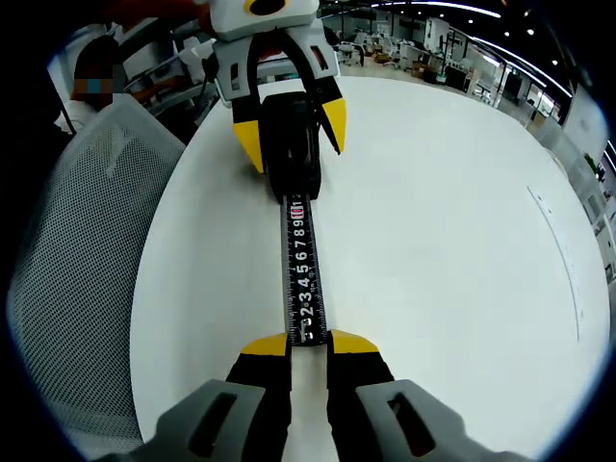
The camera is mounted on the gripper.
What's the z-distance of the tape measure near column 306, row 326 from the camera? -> Roughly 0.118 meters from the viewpoint.
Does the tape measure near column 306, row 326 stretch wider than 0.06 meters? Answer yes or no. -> No
